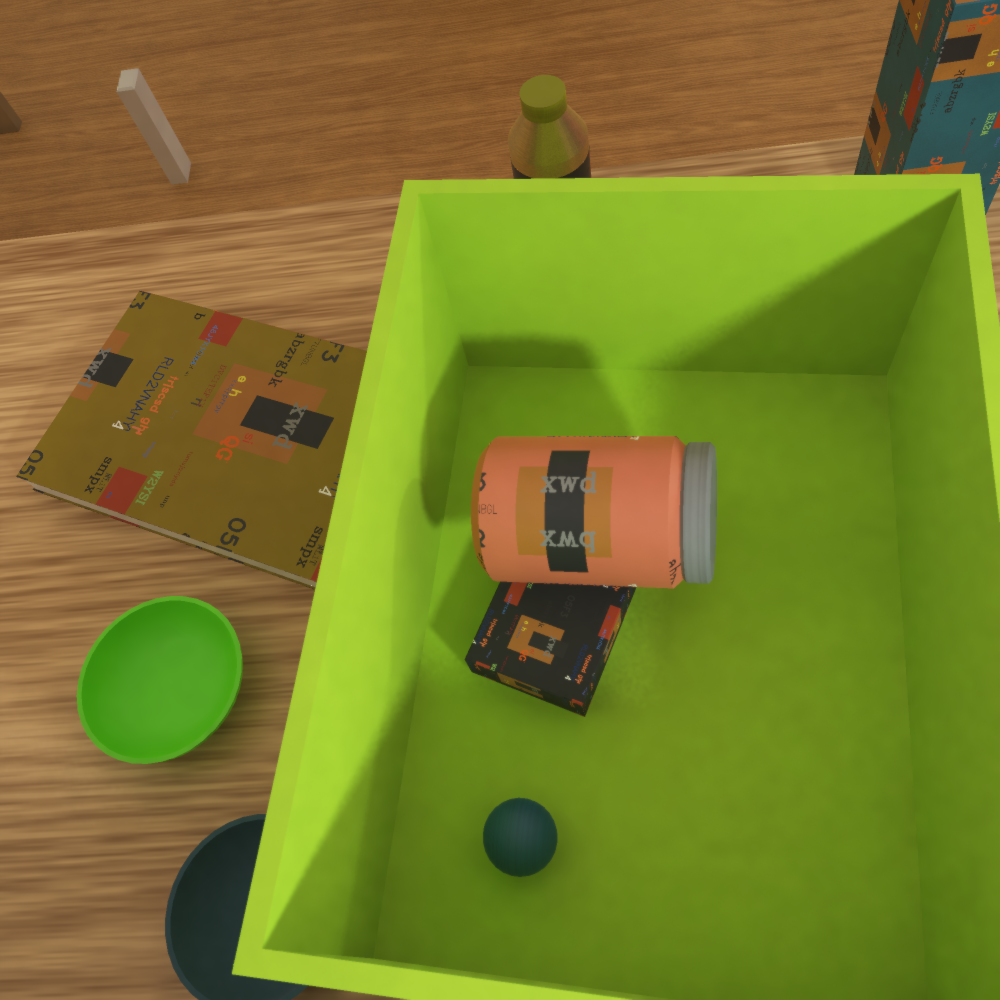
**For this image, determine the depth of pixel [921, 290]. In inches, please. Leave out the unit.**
21.6

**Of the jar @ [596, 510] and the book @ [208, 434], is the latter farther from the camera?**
yes

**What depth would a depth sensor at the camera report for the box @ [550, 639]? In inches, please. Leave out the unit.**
21.6

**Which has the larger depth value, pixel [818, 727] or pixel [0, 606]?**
pixel [0, 606]

